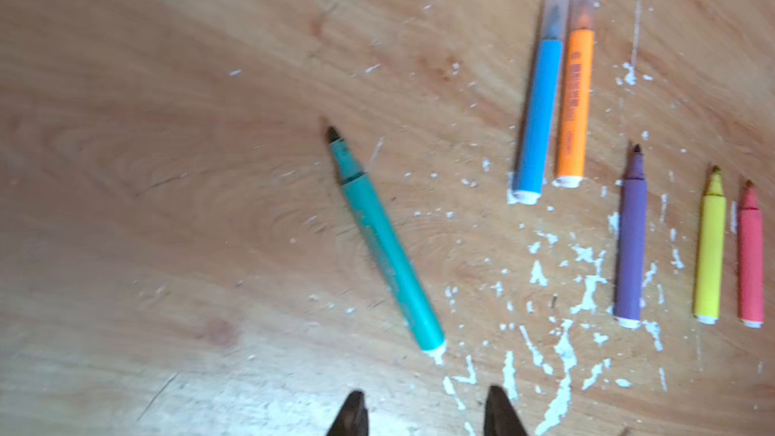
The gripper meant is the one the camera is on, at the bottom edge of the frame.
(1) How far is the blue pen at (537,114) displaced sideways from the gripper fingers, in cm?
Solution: right: 8
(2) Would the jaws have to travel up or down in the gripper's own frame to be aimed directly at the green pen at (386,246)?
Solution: down
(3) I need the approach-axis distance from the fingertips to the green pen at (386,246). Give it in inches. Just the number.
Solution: 4
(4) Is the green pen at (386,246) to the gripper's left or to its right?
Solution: left
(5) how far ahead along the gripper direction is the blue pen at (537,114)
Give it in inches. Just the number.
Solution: 7
